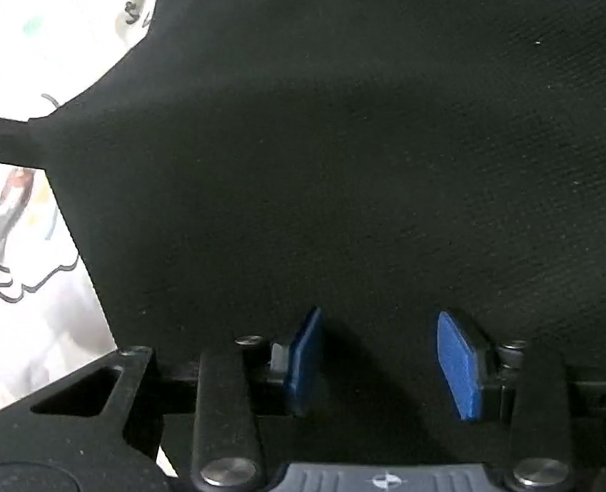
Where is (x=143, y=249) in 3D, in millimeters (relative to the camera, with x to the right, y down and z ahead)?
(-64, 2, 208)

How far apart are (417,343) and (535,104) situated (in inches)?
3.64

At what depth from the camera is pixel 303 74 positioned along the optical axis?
7.38 inches

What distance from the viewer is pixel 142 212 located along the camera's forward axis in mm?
211

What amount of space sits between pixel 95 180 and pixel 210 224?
0.061 m

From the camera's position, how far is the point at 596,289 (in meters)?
0.139

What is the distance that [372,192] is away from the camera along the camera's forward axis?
176mm

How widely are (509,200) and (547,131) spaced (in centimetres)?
3.3

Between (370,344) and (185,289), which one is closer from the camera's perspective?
(370,344)

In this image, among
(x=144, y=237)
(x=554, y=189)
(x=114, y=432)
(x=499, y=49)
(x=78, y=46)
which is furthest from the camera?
(x=78, y=46)

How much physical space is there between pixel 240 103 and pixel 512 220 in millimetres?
109

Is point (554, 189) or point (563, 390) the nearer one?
point (563, 390)

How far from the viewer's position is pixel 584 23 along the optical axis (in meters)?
0.166

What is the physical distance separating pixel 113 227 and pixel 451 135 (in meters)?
0.139

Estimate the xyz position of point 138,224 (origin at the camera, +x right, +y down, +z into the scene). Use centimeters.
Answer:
(-6.7, -0.7, 21.0)

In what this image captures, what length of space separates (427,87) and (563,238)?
0.069m

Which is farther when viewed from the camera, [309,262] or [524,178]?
[309,262]

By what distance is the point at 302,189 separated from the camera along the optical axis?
18.8 centimetres

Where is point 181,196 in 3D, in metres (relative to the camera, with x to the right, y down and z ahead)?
(-0.048, -0.019, 0.206)

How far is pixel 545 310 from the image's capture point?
5.63 inches

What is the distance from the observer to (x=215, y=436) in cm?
7.0

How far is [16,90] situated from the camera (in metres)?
0.407

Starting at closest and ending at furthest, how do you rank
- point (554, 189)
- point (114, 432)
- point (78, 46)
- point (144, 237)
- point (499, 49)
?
point (114, 432) < point (554, 189) < point (499, 49) < point (144, 237) < point (78, 46)
